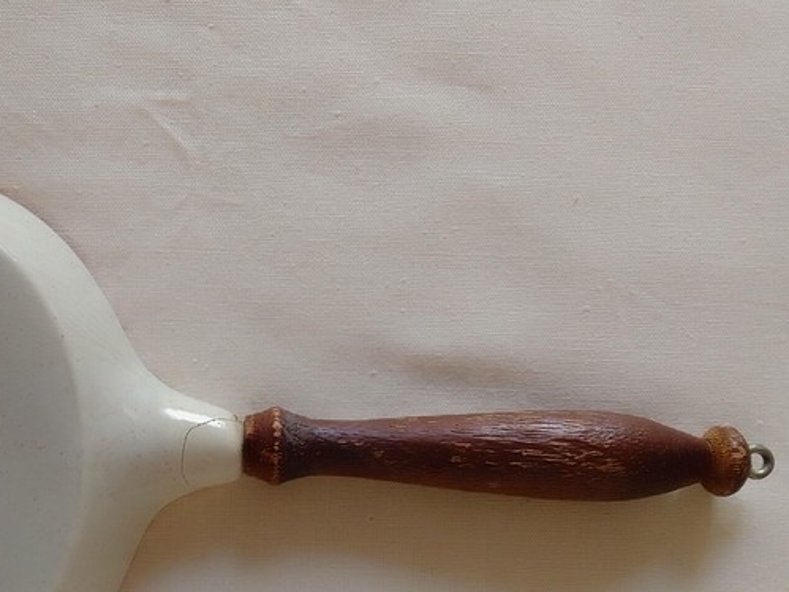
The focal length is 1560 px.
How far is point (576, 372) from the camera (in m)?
0.474
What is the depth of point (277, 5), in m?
0.482
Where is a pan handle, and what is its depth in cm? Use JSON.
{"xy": [508, 455], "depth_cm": 44.6}
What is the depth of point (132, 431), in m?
0.453
